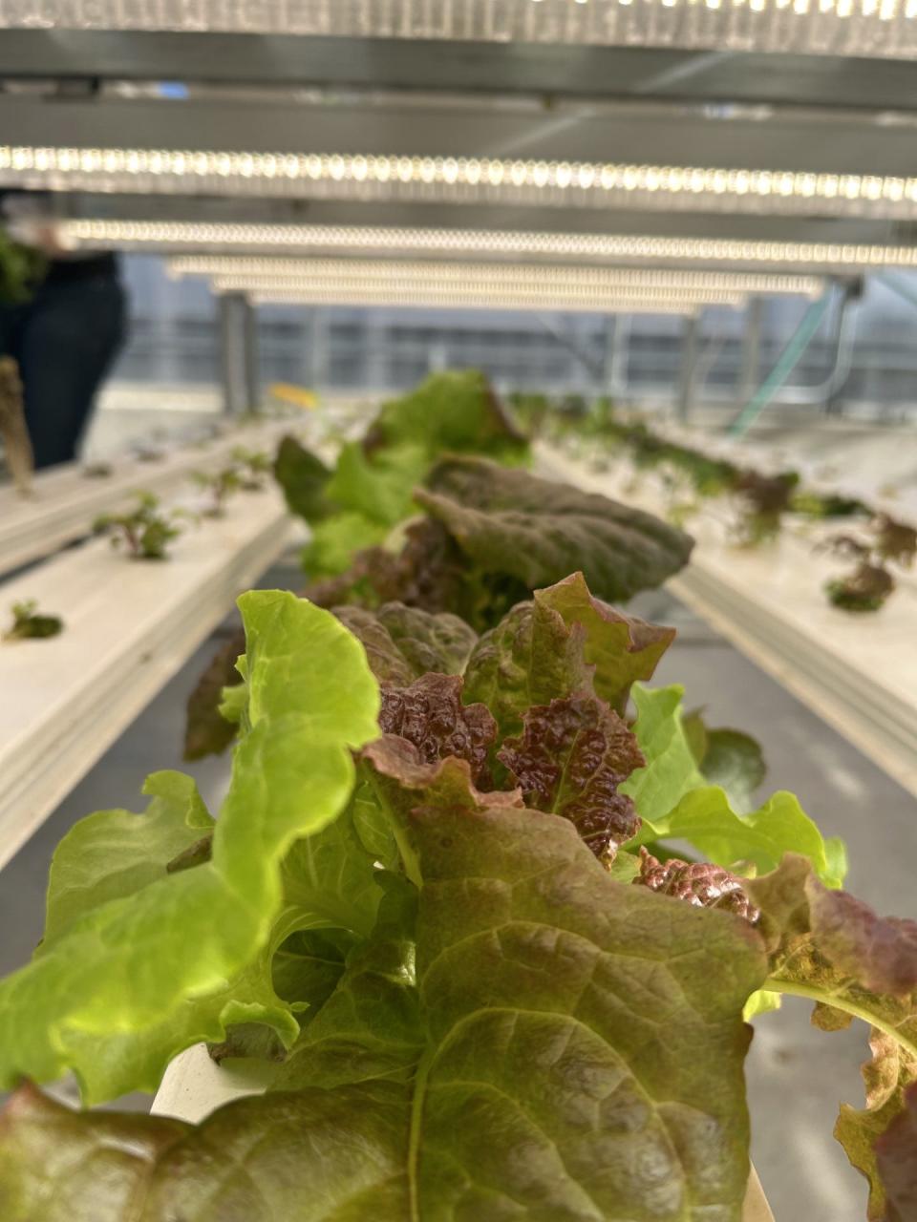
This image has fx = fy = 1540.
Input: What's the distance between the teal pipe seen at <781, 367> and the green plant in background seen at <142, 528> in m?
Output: About 1.75m.
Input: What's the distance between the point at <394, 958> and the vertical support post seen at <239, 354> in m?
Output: About 2.21m.
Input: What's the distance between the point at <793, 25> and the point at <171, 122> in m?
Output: About 0.51m.
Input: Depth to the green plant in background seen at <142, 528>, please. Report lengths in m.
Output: About 1.48m.
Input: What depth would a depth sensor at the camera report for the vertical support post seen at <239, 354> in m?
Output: About 2.95m.
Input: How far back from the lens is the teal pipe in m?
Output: About 2.92m.
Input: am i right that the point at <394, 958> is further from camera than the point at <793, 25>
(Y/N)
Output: N.
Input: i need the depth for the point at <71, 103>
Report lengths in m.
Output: About 1.27m.
